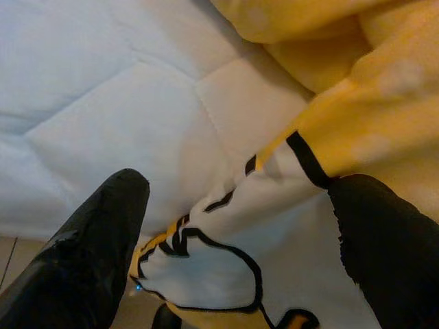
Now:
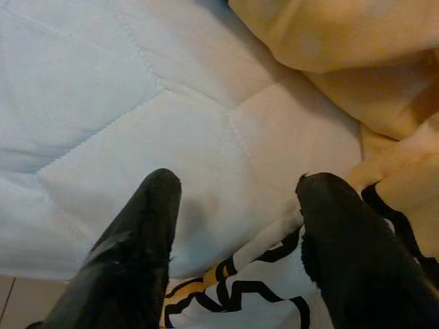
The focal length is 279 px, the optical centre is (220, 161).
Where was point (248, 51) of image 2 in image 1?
[215, 27]
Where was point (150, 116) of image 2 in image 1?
[125, 85]
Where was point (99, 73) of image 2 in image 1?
[79, 45]
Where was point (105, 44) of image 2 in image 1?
[85, 19]
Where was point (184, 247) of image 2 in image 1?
[157, 202]
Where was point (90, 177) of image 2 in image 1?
[73, 139]
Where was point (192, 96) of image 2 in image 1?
[163, 68]
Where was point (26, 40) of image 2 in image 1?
[11, 13]
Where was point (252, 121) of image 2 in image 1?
[217, 91]
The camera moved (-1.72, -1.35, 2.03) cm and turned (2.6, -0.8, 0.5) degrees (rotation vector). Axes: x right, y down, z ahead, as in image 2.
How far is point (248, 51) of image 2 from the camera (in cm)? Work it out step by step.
Match in image 1: (215, 27)
Lens distortion: small
Corrected for the turn = (215, 27) rotated by (-2.6, 0.8, -0.5) degrees = (218, 42)
Parallax in x = 218 − 248 = -30 px
Pixels from centre = 218 − 220 = -2 px
Depth = (focal length × move right − pixels from centre × move ahead) ÷ parallax = (279 × (-1.72) − (-2) × 2.03) ÷ (-30) = (-479.88 − (-4.06)) ÷ (-30) = -475.82 ÷ (-30) = 15.9 cm
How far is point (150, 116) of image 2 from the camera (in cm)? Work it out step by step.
Match in image 1: (125, 85)
Lens distortion: small
Corrected for the turn = (125, 85) rotated by (-2.6, 0.8, -0.5) degrees = (130, 100)
Parallax in x = 130 − 150 = -20 px
Pixels from centre = 130 − 220 = -90 px
Depth = (focal length × move right − pixels from centre × move ahead) ÷ parallax = (279 × (-1.72) − (-90) × 2.03) ÷ (-20) = (-479.88 − (-182.7)) ÷ (-20) = -297.18 ÷ (-20) = 14.9 cm
